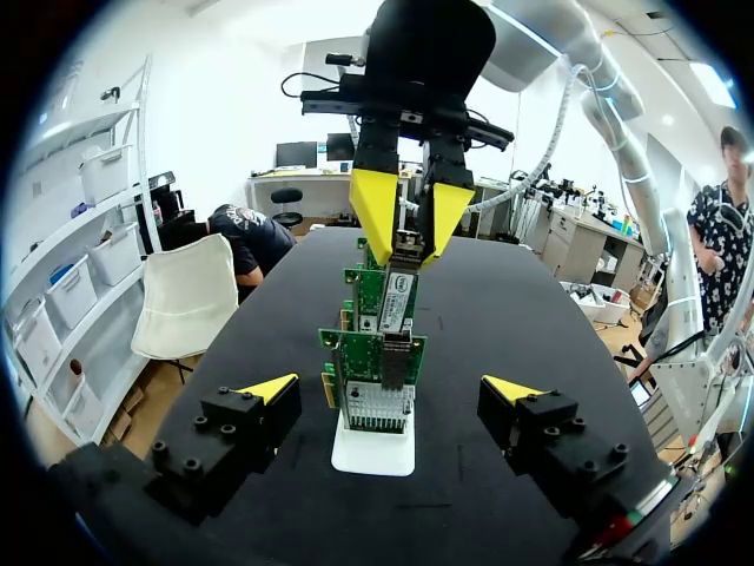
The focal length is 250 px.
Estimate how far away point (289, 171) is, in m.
2.48
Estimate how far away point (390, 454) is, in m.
0.20
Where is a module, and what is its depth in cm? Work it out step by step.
Pixel: (370, 377)
Edge pixels: (333, 329), (424, 346)
Size in pixels = √((424 - 333)² + (346 - 329)²) = 93 px
Real size ≈ 5.7 cm
Distance = focal length × real size / size in pixels = 250 × 5.7 / 93 = 15.3 cm
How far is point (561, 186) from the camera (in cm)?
162.7
